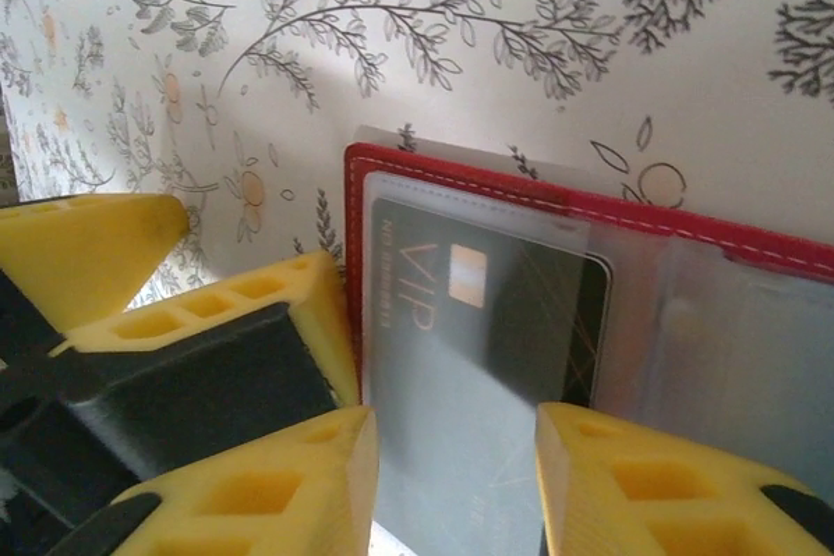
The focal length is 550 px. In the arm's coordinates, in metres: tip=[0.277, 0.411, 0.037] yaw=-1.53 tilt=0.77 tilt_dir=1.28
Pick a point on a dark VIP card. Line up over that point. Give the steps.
Dark VIP card: pixel (484, 315)
Where the gripper would land: (516, 390)
Error right in the image ≈ -0.006 m
Error up in the image ≈ 0.013 m
Image right, in the arm's axes = (cos(yaw), sin(yaw)) = (cos(-1.53), sin(-1.53)) = (0.041, -0.999)
Image up, in the arm's axes = (-sin(yaw), cos(yaw)) = (0.999, 0.041)
Move = error right * image right + error up * image up = -0.006 * (0.041, -0.999) + 0.013 * (0.999, 0.041) = (0.013, 0.007) m
Goal = tip + move = (0.277, 0.411) + (0.013, 0.007) = (0.290, 0.418) m
Distance to move = sqrt(0.013^2 + 0.007^2) = 0.015 m
Lined up already (within 0.02 m)? 0.015 < 0.02, so yes
